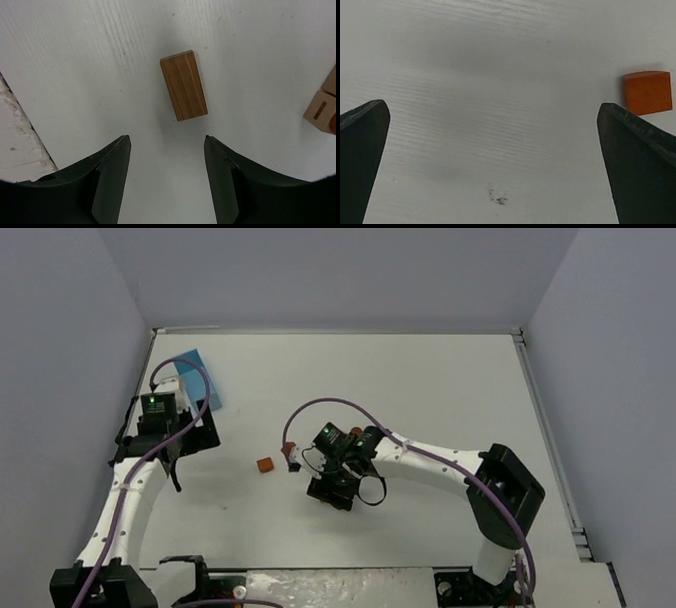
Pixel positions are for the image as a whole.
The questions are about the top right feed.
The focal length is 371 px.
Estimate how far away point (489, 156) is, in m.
0.28
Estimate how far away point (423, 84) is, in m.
0.27
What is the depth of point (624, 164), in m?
0.12
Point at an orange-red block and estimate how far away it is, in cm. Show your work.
Position in the image: (648, 92)
Edge pixels: (621, 94), (672, 91)
Span in pixels = sqrt((672 - 621)**2 + (94 - 91)**2) = 51 px
Physical span ~ 3.8 cm
Distance from the camera = focal length * physical span / span in pixels = 371 * 3.8 / 51 = 27.6 cm
